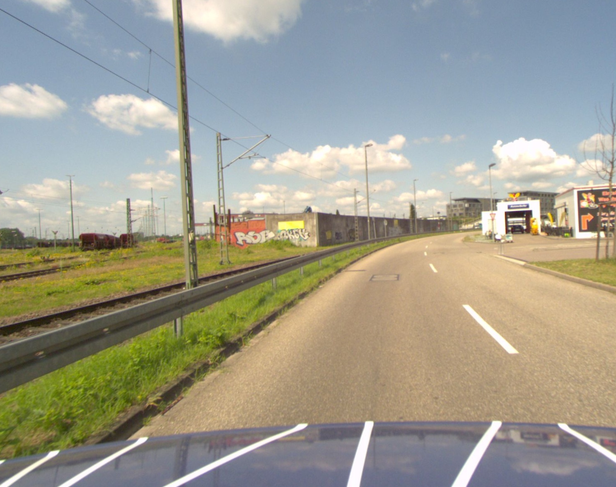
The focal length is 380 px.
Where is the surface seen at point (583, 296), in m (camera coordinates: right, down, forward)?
(6.66, 1.29, 8.16)

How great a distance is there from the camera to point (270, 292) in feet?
30.4

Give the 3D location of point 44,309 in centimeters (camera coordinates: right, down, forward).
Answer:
(-699, 178, 1173)

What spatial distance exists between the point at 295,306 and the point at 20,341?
5437mm

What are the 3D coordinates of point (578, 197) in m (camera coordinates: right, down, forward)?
(23.16, -3.89, 28.68)

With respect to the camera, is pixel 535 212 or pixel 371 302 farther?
pixel 535 212

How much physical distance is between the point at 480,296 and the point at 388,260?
1218cm

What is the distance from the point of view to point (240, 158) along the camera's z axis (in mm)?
22062

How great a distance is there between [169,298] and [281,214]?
3214 cm

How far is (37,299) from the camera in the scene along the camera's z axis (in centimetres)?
1327

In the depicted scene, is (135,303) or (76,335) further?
(135,303)

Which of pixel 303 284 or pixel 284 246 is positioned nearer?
pixel 303 284

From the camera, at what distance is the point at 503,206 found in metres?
48.2

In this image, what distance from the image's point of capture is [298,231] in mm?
44102

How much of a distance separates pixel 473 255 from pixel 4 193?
117 feet

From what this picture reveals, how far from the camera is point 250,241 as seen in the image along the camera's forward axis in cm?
4610

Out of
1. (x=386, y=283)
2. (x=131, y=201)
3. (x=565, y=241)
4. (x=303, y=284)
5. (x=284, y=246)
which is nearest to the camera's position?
(x=303, y=284)

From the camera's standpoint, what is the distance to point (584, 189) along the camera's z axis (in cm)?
2838

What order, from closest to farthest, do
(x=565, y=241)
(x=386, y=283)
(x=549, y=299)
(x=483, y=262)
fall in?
(x=549, y=299) < (x=386, y=283) < (x=483, y=262) < (x=565, y=241)

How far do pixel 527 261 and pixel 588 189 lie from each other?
18802 millimetres

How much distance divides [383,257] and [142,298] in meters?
14.9

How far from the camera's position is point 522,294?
28.7ft

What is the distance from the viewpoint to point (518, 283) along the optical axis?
10.5m
